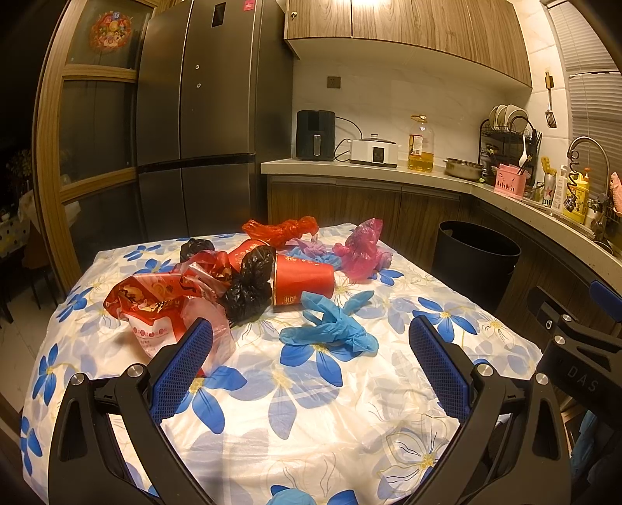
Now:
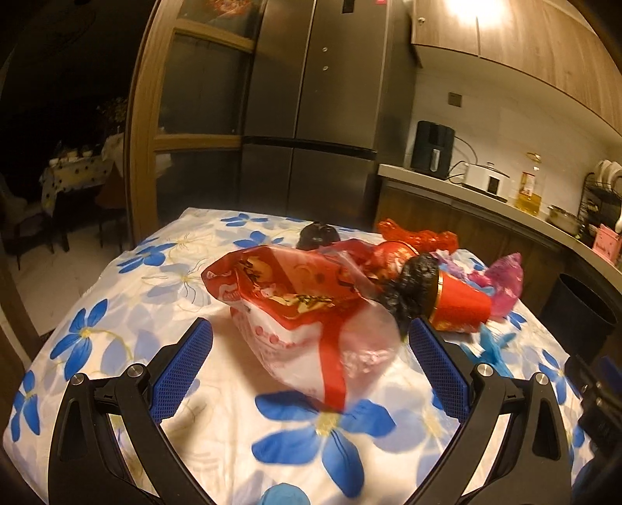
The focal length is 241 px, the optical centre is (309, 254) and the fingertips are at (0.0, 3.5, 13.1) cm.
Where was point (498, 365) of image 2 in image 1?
[339, 323]
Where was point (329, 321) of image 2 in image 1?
[175, 315]
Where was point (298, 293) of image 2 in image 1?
[159, 301]
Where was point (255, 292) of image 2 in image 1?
[133, 308]
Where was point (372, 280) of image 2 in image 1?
[219, 279]
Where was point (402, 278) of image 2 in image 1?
[242, 271]
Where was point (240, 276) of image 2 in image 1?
[122, 300]
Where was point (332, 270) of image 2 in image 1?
[176, 281]
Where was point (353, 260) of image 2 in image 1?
[203, 268]
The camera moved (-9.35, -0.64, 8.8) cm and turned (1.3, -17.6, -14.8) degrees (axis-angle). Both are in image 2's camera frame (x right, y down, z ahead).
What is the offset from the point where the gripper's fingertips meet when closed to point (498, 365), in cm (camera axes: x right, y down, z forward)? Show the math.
In image 1: (339, 323)
Lens distortion: too large to triangulate
Estimated depth ≈ 16.1 cm
Right of the camera ≈ 18.5 cm
Down from the camera ≈ 10.9 cm
From the fingertips = (right, down, depth) - fingertips = (18.5, 10.9, 16.1) - (0.0, 3.5, 13.1) = (18.5, 7.4, 3.0) cm
Would closing now pinch that exact spot? no
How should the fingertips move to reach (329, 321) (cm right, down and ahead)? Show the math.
In image 1: (175, 315)
Lens distortion: too large to triangulate
Estimated depth ≈ 15.3 cm
Right of the camera = (x - centre x) * depth / focal length = (329 - 309) * 15.3 / 241 = 1.3 cm
Down from the camera = (y - centre y) * depth / focal length = (321 - 254) * 15.3 / 241 = 4.3 cm
From the fingertips = (right, down, depth) - fingertips = (1.3, 4.3, 15.3) - (0.0, 3.5, 13.1) = (1.3, 0.8, 2.2) cm
Would closing now pinch that exact spot? no
